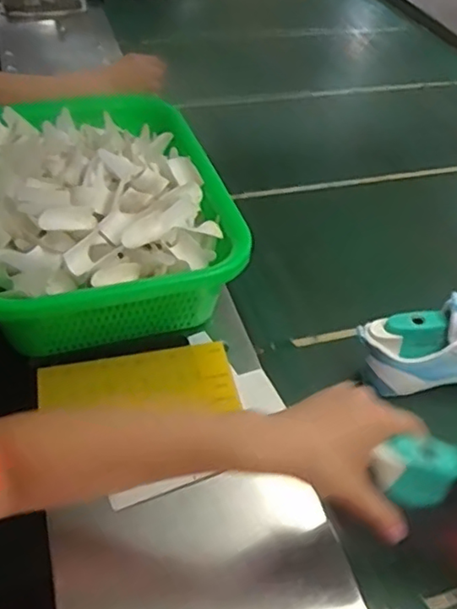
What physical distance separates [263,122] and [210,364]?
75.9 cm

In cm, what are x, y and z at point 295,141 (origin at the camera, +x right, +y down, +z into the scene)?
(14.3, -34.8, 130.5)

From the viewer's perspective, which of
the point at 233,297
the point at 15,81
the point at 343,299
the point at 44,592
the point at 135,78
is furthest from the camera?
the point at 135,78

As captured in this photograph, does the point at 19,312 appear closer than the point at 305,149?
Yes

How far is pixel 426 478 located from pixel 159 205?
1.303ft

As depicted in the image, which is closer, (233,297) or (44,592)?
(44,592)

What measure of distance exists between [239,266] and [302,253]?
0.294 metres

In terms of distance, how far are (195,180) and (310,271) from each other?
241 millimetres

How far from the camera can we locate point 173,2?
175.4 cm

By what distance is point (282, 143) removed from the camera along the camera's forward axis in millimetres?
1299

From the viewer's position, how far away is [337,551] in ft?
1.724

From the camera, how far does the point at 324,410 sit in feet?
1.481

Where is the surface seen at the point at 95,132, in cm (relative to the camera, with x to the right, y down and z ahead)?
(-17.3, -22.5, 80.2)

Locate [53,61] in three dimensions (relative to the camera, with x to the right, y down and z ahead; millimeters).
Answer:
(-383, -533, 1351)

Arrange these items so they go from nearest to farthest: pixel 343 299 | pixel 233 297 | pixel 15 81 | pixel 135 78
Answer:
1. pixel 233 297
2. pixel 343 299
3. pixel 15 81
4. pixel 135 78

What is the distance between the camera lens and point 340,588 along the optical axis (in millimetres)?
503

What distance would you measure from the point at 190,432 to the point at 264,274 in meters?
0.390

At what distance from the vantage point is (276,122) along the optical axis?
1265mm

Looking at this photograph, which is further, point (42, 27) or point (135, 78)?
point (42, 27)

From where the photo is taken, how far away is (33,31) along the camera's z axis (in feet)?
4.574

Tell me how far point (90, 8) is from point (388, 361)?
1249mm

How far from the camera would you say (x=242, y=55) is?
174.8cm

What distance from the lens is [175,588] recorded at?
1.814ft
